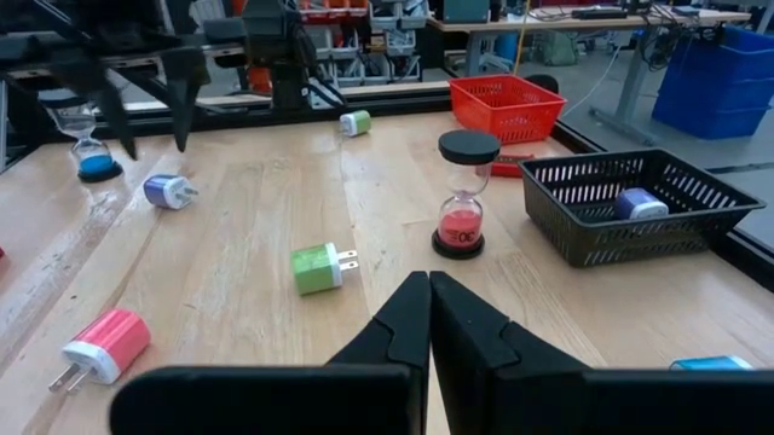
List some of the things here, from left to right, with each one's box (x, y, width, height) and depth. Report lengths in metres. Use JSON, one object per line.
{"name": "pink charger plug", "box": [48, 308, 102, 85], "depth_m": 0.229}
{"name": "green charger plug", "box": [291, 243, 68, 53], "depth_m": 0.286}
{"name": "pink sand hourglass", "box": [432, 130, 69, 130], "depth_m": 0.279}
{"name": "red plastic basket", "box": [450, 75, 116, 70], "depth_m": 0.489}
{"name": "black plastic basket", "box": [521, 149, 245, 118], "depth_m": 0.387}
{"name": "blue plastic bin", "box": [652, 98, 117, 42], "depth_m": 2.448}
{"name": "blue plastic bin", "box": [659, 68, 115, 43], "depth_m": 2.308}
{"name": "blue plastic bin", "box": [669, 27, 105, 58], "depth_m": 2.079}

